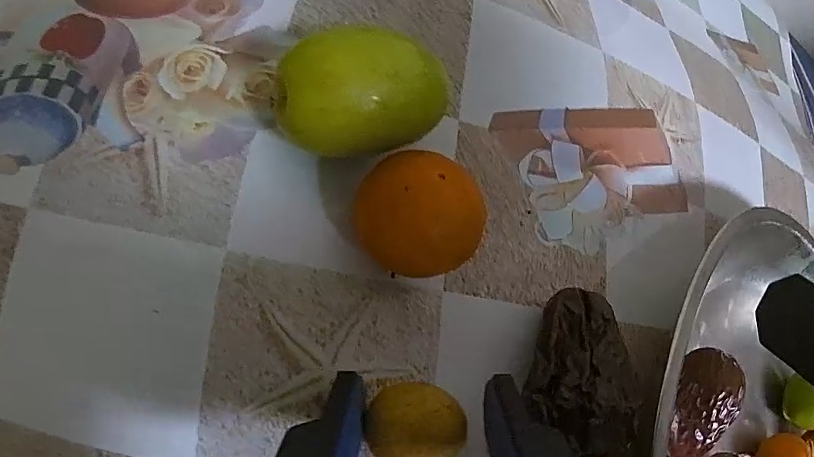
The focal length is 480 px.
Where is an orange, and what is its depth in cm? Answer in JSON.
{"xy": [417, 210], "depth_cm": 11.9}
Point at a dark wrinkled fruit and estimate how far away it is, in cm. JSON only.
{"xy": [709, 388], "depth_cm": 14.6}
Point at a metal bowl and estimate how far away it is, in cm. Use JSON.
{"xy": [760, 245], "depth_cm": 18.7}
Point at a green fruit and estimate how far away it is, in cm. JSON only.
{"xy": [357, 89], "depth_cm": 11.4}
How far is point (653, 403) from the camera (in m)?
0.165
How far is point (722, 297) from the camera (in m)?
0.193
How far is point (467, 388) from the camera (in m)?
0.142
